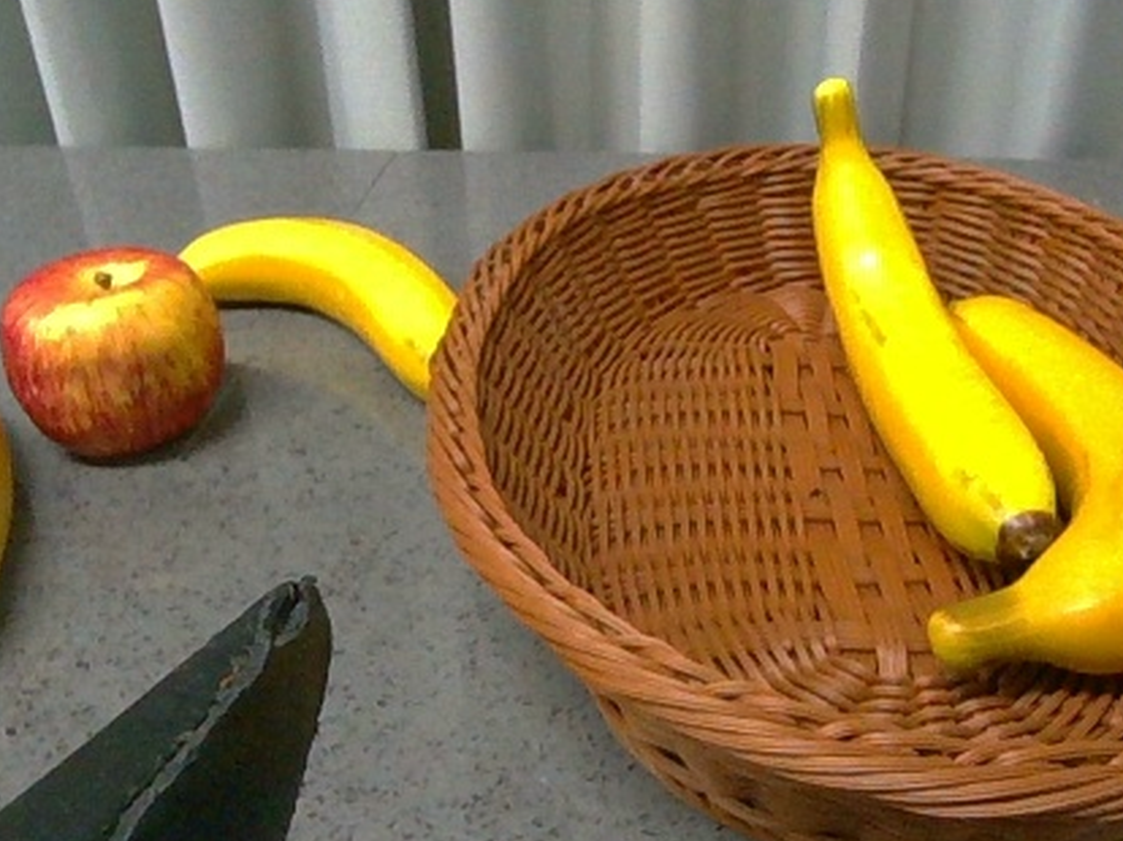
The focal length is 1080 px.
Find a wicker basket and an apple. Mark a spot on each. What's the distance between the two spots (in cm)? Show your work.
Wicker basket: pixel (663, 476), depth: about 35.2 cm
Apple: pixel (109, 332), depth: about 35.6 cm
Gap in the image plane: about 18.9 cm
Depth gap = 35.6 - 35.2 = 0.4 cm
Distance = sqrt(gap in the image plane^2 + depth gap^2) = sqrt(18.9^2 + 0.4^2) = 18.9 cm
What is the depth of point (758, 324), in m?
0.438
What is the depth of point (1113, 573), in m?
0.262
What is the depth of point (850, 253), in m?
0.381
